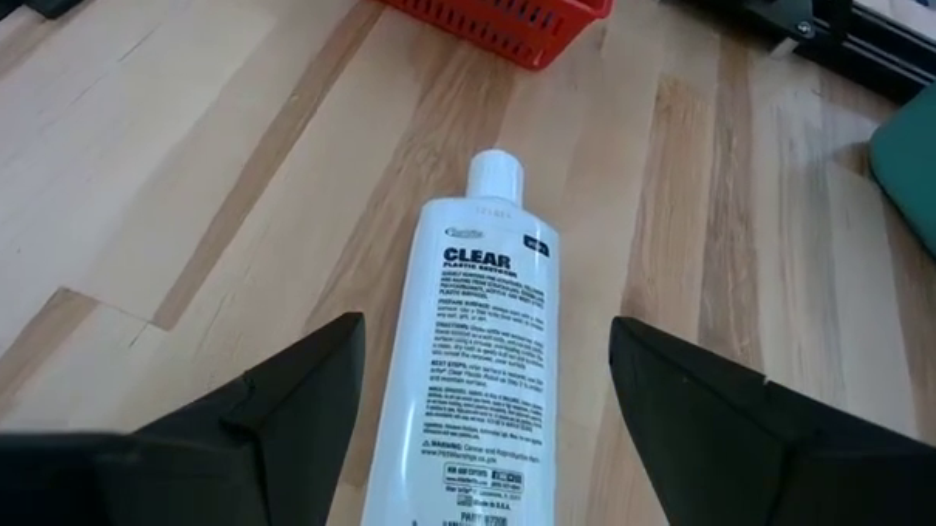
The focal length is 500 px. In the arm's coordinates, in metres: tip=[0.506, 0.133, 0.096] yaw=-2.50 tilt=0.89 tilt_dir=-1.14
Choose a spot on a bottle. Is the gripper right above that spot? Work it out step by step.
Bottle: pixel (477, 333)
Where the gripper would land: (413, 410)
Offset right in the image ~ 0.022 m
Offset up in the image ~ 0.027 m
Image right, in the arm's axes = (cos(yaw), sin(yaw)) = (cos(-2.50), sin(-2.50)) = (-0.801, -0.598)
Image up, in the arm's axes = (-sin(yaw), cos(yaw)) = (0.598, -0.801)
Move = offset right * image right + offset up * image up = 0.022 * (-0.801, -0.598) + 0.027 * (0.598, -0.801) = (-0.001, -0.035) m
Goal = tip + move = (0.506, 0.133) + (-0.001, -0.035) = (0.505, 0.098) m
Distance to move = sqrt((-0.001)**2 + (-0.035)**2) = 0.035 m
Lined up (within 0.02 m)? 0.035 >= 0.02, so no
